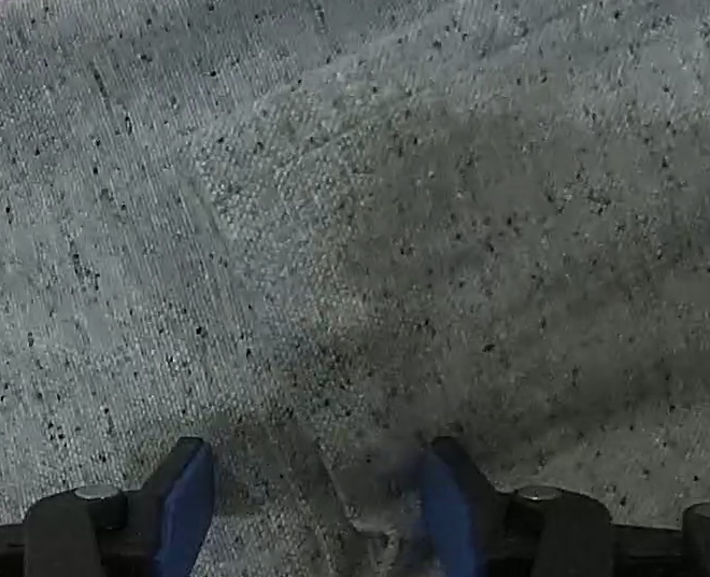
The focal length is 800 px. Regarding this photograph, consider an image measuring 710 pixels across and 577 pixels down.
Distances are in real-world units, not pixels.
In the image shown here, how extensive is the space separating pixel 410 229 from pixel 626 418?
52 mm

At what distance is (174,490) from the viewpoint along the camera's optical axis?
0.109 metres

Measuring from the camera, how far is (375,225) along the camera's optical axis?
14.8 centimetres

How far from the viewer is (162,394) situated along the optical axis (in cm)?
14.4

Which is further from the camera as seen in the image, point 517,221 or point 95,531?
point 517,221

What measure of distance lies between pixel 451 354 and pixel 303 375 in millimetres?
26

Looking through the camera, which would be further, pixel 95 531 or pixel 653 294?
pixel 653 294

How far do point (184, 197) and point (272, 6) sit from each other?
1.71 inches

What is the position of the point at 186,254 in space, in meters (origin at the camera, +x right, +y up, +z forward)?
(-0.032, 0.006, 0.150)

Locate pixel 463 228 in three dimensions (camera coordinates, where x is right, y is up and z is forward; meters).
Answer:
(0.020, 0.011, 0.146)

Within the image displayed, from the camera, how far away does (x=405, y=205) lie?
0.486ft

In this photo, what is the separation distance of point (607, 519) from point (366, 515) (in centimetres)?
5.5

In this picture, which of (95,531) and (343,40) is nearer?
(95,531)

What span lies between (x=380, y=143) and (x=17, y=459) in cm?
9.2

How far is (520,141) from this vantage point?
148mm

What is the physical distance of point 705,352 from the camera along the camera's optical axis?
13.8 cm

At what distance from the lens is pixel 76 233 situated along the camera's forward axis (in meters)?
0.153

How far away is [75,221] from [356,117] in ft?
0.193

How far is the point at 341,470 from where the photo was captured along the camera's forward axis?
0.140 m

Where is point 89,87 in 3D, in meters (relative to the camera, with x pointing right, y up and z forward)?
(-0.054, 0.041, 0.156)

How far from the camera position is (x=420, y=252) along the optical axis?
14.6cm
